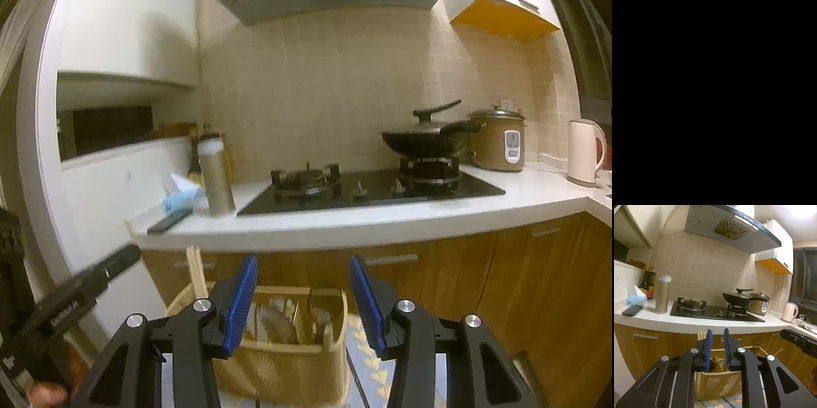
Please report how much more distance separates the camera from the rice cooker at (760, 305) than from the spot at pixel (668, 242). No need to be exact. 26cm.
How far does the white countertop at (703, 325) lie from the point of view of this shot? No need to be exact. 45cm.
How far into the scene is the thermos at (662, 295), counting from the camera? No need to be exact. 44cm.
